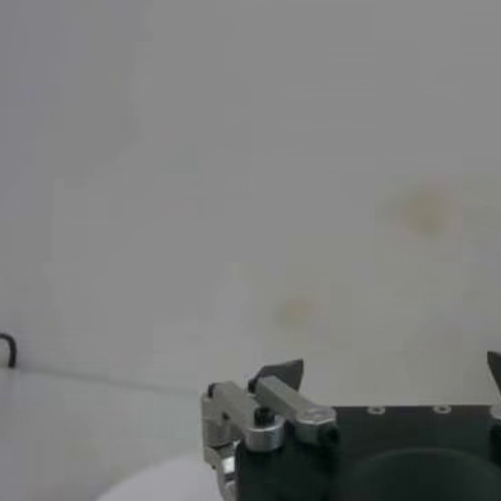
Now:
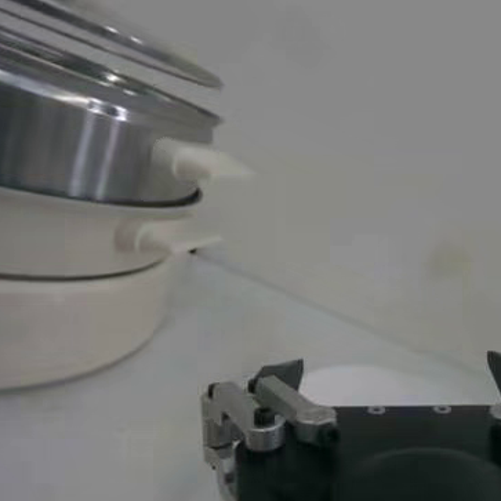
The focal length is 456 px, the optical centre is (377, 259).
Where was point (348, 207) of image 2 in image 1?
[179, 280]
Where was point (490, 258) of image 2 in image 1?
[337, 300]
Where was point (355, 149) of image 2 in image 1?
[173, 220]
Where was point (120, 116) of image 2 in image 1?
out of view
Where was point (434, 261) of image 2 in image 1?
[281, 316]
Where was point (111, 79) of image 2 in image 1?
out of view
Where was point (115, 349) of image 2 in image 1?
out of view
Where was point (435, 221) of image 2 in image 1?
[273, 275]
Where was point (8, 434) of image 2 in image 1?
out of view
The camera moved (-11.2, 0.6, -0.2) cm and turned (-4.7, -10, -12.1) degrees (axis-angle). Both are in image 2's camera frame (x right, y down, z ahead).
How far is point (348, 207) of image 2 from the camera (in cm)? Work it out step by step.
Match in image 1: (179, 280)
Lens distortion: small
With the camera's turn undone = (179, 280) rotated by (4.7, 10, 12.1) degrees = (271, 211)
Parallax in x = 271 - 348 = -77 px
Pixels from centre = 271 - 377 = -106 px
Depth = (focal length * move right - pixels from centre * move ahead) / parallax = (456 * (-11.2) - (-106) * (-0.2)) / (-77) = (-5107.2 - 21.2) / (-77) = -5128.4 / (-77) = 66.6 cm
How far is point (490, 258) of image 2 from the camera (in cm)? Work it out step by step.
Match in image 1: (337, 300)
Lens distortion: small
With the camera's turn undone = (337, 300) rotated by (4.7, 10, 12.1) degrees = (413, 262)
Parallax in x = 413 - 490 = -77 px
Pixels from centre = 413 - 377 = 36 px
Depth = (focal length * move right - pixels from centre * move ahead) / parallax = (456 * (-11.2) - 36 * (-0.2)) / (-77) = (-5107.2 - (-7.2)) / (-77) = -5100 / (-77) = 66.2 cm
